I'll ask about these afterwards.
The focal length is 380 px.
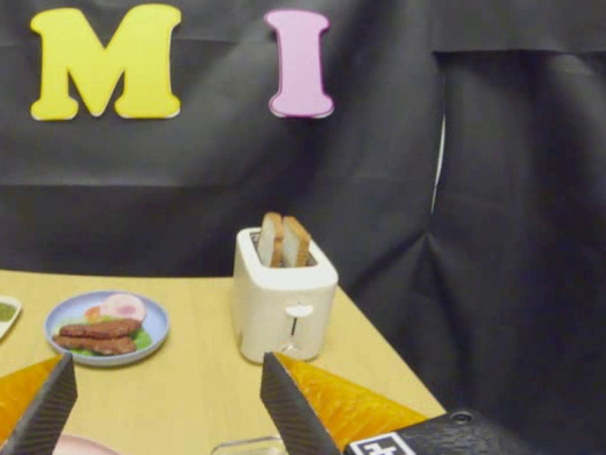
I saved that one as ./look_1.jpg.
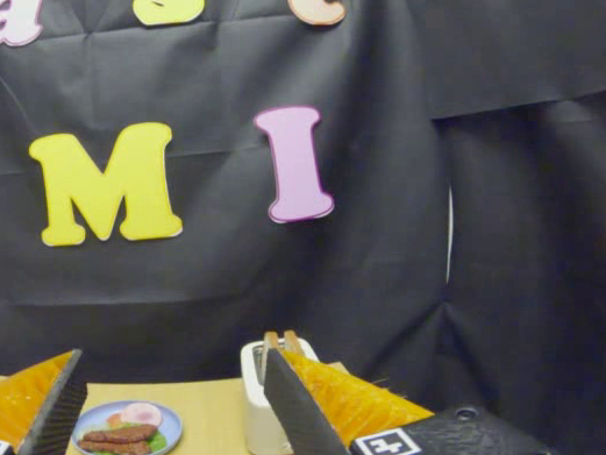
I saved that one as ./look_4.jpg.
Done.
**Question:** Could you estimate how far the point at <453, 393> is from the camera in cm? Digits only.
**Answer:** 90.5

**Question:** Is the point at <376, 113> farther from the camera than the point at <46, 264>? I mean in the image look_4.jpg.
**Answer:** Yes

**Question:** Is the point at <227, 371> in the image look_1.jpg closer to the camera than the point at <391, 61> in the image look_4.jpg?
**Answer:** Yes

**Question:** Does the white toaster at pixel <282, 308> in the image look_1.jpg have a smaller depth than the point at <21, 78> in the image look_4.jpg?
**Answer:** Yes

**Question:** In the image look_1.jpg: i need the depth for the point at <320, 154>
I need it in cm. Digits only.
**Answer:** 90.4

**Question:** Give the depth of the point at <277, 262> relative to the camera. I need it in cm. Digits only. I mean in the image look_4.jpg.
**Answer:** 88.5

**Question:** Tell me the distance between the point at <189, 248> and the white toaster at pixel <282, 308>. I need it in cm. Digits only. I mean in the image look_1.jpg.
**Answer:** 43.7

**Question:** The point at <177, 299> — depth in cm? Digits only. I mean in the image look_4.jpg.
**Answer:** 82.1

